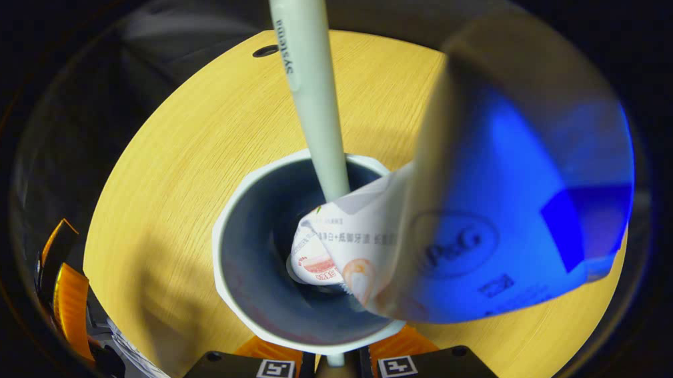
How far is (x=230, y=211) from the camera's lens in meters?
0.081

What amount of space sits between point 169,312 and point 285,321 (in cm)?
20.8

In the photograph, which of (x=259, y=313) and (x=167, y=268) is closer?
(x=259, y=313)

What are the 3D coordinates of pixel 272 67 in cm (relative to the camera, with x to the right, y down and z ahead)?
(-8.5, -19.2, 24.0)

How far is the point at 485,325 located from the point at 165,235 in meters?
0.344

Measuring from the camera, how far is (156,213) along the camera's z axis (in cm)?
18.6

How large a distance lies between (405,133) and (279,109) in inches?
5.01

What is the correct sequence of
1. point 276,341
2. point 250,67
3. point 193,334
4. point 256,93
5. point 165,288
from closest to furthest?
point 276,341 → point 193,334 → point 165,288 → point 256,93 → point 250,67

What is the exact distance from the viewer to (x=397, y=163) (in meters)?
0.168

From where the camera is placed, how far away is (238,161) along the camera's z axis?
0.189 metres

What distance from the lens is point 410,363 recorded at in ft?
0.156

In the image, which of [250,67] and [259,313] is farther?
[250,67]

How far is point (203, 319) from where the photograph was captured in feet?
0.463

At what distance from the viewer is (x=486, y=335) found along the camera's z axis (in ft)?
0.377

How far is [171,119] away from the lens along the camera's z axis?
9.82 inches

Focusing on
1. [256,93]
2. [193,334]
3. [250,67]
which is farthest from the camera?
[250,67]

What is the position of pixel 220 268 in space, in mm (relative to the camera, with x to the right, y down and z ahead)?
(-45, 34, 69)

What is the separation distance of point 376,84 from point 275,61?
0.156 metres

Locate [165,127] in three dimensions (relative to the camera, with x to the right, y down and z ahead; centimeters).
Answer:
(-26.9, -12.2, 24.6)

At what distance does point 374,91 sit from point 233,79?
8.07 inches

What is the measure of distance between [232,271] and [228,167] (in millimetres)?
145

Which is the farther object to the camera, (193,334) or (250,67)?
(250,67)

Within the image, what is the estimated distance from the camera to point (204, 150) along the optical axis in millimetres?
205
